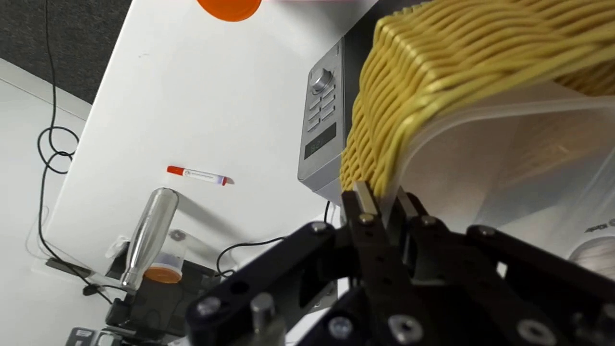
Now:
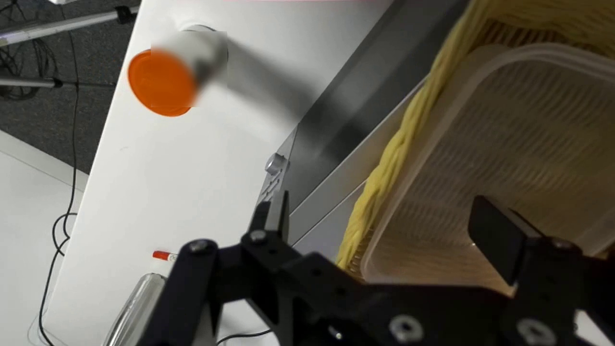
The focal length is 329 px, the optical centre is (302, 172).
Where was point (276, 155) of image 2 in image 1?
[324, 71]
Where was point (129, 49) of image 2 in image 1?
out of view
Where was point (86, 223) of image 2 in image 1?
[96, 136]
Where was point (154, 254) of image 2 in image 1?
[169, 169]
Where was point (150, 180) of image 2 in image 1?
[171, 92]
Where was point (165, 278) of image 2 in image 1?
[177, 192]
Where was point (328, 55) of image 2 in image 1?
out of view
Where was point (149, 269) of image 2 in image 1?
[161, 183]
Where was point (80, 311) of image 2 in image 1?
[85, 223]
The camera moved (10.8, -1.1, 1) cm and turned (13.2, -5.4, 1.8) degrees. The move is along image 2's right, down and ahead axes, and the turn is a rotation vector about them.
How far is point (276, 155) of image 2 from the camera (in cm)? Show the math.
Same point in image 1: (324, 71)
Lens distortion: small
Corrected for the turn = (324, 71) rotated by (-13.2, 5.4, -1.8) degrees = (352, 148)
Shift in x = 352 - 276 = 76 px
Pixels from centre = 352 - 302 = 50 px
Depth = (focal length * move right - pixels from centre * move ahead) / shift = (329 * 10.8 - 50 * 1) / 76 = (3553.2 - 50) / 76 = 3503.2 / 76 = 46.1 cm
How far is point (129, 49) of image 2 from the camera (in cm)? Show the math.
Same point in image 1: out of view, so can't triangulate
Depth ≈ 48.5 cm
